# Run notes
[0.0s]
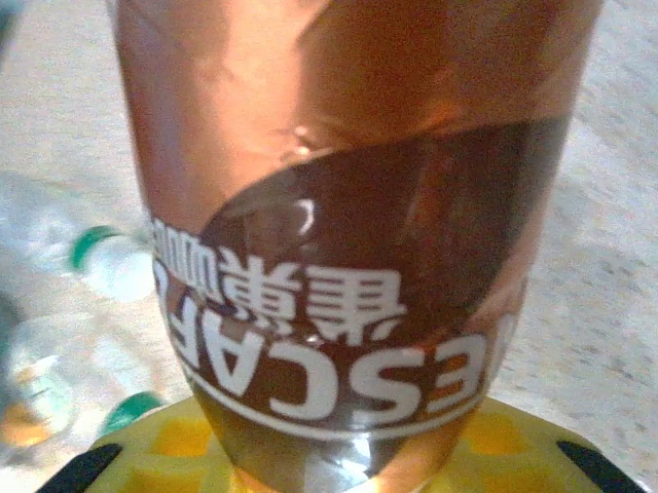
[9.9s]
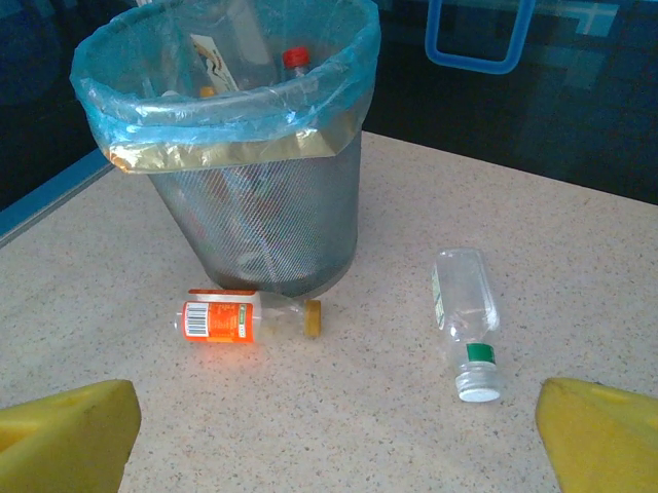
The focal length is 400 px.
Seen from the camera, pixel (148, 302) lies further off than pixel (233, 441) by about 120 millimetres.
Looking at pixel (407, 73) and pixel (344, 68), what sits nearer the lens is pixel (344, 68).
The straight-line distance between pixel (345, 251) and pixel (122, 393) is 408 millimetres.
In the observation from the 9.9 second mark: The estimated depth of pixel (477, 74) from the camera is 570 millimetres.
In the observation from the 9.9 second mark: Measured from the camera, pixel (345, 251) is 489 millimetres away.
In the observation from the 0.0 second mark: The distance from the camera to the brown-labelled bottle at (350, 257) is 45 millimetres.
